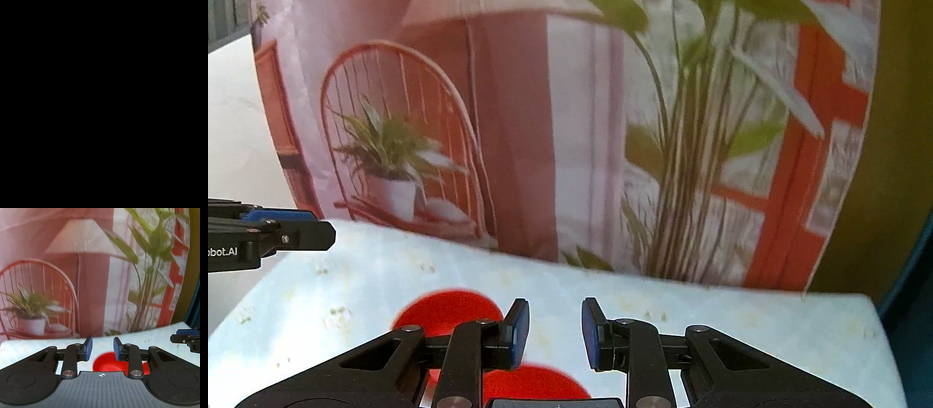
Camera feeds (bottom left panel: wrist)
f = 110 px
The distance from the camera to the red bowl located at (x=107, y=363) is 32 cm.
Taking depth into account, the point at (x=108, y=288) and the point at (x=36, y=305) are 30 cm apart.
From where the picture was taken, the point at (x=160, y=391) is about 4 cm away.
